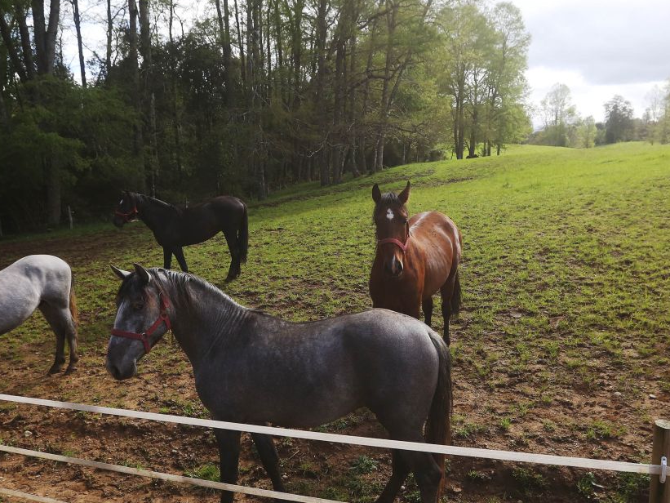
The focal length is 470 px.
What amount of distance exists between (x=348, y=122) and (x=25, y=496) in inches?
855

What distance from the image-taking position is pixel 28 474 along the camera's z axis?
14.6ft

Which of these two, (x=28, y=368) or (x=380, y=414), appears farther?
(x=28, y=368)

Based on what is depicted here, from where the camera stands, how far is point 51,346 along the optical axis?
7709 millimetres

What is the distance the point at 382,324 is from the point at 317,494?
5.67 ft

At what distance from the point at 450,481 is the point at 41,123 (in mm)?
18632

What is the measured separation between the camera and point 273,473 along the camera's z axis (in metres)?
3.40

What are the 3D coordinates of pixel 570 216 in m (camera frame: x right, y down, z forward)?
(6.04, -0.86, 11.88)

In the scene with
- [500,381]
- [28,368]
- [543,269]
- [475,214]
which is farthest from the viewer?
[475,214]

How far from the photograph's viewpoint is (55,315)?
6.63 meters

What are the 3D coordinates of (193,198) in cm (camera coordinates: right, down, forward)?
(-738, -268, 2494)

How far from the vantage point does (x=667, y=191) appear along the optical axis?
12.8m

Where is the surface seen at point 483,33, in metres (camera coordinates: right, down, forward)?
(10.55, -15.27, 33.84)

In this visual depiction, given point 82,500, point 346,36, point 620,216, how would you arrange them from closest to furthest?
1. point 82,500
2. point 620,216
3. point 346,36

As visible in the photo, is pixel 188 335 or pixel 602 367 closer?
pixel 188 335

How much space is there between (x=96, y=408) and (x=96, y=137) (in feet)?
60.1

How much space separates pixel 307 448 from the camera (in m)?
4.40

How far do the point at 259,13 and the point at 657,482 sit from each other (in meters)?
26.8

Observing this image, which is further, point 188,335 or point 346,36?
point 346,36

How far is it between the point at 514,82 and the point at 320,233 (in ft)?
105

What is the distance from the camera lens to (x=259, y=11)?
2457cm

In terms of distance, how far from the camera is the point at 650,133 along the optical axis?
6609 cm

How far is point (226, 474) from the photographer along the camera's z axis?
3305 mm
